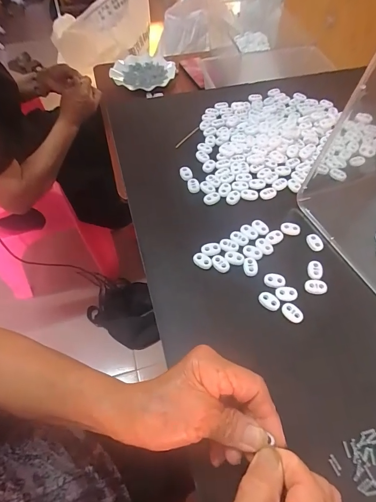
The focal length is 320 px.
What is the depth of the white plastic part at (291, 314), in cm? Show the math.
Edges: (283, 304), (301, 321)
Physical size ≈ 2.6 cm
Size in pixels = √((301 − 283)² + (321 − 304)²) = 25 px
Distance from the camera = focal length × physical size ÷ size in pixels = 320 × 2.6 ÷ 25 = 33.3 cm
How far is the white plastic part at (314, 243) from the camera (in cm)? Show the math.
Edges: (309, 234), (320, 251)
Physical size ≈ 2.3 cm
Size in pixels = √((320 − 309)² + (251 − 234)²) = 20 px
Distance from the camera = focal length × physical size ÷ size in pixels = 320 × 2.3 ÷ 20 = 36.8 cm
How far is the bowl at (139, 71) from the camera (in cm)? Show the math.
Edges: (109, 70), (175, 75)
Physical size ≈ 19.9 cm
Size in pixels = √((175 − 109)² + (75 − 70)²) = 66 px
Distance from the camera = focal length × physical size ÷ size in pixels = 320 × 19.9 ÷ 66 = 96.5 cm
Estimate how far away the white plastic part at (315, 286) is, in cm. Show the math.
Edges: (304, 286), (327, 288)
Physical size ≈ 2.5 cm
Size in pixels = √((327 − 304)² + (288 − 286)²) = 23 px
Distance from the camera = focal length × physical size ÷ size in pixels = 320 × 2.5 ÷ 23 = 34.8 cm
